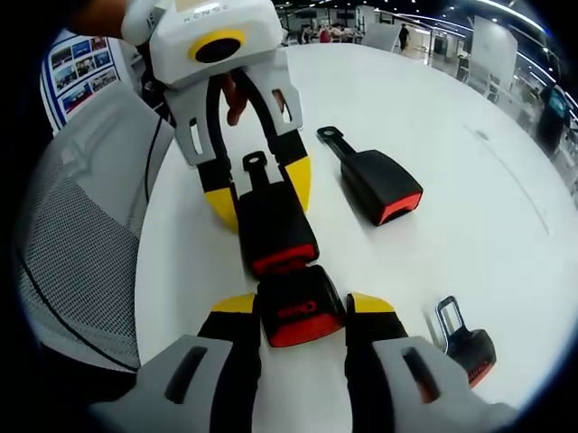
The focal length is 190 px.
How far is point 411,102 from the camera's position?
1.044 feet

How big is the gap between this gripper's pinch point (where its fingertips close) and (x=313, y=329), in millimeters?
30

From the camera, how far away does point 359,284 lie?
130 millimetres

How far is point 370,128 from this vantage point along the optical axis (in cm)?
25.1

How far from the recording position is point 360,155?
0.174 meters

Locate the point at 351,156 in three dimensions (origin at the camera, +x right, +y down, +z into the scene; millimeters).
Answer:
(55, -55, 176)

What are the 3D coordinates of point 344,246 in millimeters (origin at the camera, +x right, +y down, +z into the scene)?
(40, 28, 150)

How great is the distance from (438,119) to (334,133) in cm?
25.7

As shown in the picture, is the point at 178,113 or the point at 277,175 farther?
the point at 277,175

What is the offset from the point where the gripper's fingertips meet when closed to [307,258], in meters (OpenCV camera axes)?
(0.005, -0.029, 0.006)

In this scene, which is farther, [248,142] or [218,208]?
[248,142]

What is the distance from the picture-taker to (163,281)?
0.144 meters

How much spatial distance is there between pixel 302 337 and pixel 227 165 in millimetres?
132

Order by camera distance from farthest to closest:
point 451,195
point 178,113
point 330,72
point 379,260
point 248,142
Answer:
point 330,72
point 248,142
point 451,195
point 379,260
point 178,113

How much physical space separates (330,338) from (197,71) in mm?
192

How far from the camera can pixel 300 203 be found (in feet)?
0.519

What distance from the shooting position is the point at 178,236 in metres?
0.174

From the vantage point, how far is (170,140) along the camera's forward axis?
1.047 ft

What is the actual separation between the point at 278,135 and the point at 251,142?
131 millimetres

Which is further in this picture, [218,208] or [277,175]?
[277,175]

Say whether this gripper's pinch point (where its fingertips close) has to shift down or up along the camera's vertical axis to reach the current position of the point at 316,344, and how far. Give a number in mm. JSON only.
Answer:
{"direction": "down", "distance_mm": 29}

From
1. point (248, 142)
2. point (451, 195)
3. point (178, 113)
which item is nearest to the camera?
point (178, 113)

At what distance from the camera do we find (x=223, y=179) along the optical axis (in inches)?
5.50

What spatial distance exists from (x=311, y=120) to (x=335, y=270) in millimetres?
235

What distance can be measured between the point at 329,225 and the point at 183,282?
142 millimetres

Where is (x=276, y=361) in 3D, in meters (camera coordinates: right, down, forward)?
(-0.013, 0.104, 0.102)

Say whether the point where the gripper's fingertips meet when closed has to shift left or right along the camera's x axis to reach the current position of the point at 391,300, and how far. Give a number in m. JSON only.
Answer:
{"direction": "right", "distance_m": 0.067}
